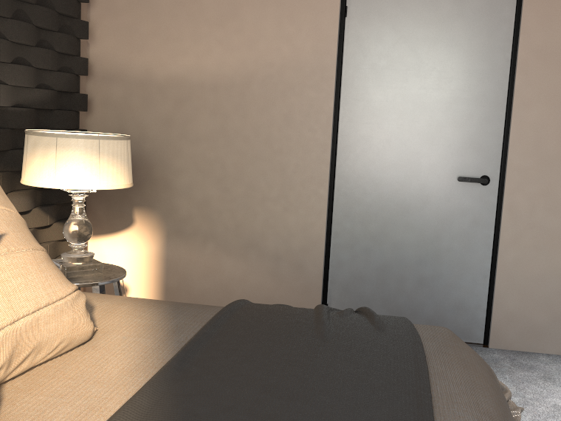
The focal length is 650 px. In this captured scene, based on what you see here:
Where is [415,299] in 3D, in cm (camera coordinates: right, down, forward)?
(79, 53, 377)

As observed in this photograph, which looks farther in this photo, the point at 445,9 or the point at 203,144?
the point at 203,144

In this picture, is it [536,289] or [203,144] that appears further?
[203,144]

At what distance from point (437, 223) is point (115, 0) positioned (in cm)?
227

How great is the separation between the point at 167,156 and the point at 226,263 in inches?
28.5

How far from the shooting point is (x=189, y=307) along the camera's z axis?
6.89ft

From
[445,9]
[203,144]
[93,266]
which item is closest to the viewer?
[93,266]

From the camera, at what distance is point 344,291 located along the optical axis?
3855 millimetres

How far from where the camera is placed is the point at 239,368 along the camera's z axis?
1524 mm

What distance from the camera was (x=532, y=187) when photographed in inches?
138

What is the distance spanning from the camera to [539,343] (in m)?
3.59

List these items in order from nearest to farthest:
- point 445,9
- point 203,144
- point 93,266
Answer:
point 93,266, point 445,9, point 203,144

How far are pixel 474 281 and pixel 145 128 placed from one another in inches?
83.7

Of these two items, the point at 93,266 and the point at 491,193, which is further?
the point at 491,193

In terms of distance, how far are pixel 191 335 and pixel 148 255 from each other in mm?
2298

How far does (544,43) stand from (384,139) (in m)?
1.01

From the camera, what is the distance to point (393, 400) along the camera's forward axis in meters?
1.40

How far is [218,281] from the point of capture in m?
3.96

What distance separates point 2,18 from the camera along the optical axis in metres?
3.07

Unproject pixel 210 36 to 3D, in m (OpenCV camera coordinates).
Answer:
(-0.40, -1.00, 3.79)

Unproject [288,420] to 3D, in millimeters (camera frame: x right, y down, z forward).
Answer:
(17, 411, 1275)

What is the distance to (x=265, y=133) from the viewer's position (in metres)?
3.79

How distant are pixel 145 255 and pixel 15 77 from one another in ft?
4.31
